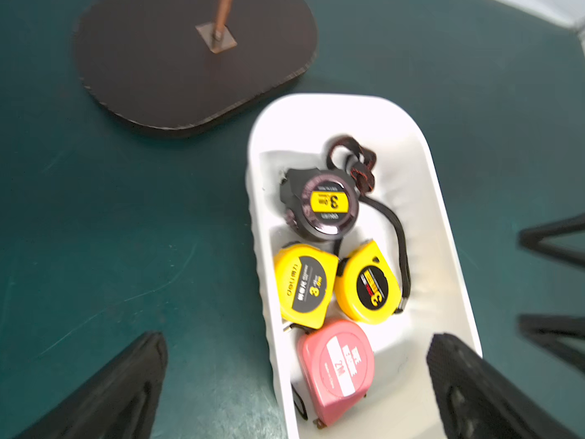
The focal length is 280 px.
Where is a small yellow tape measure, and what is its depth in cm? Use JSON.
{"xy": [367, 292], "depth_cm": 23.4}
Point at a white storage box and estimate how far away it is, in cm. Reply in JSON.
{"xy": [395, 418], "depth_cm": 23.0}
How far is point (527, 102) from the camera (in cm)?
44.6
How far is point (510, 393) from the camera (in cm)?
6.8
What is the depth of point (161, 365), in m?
0.094
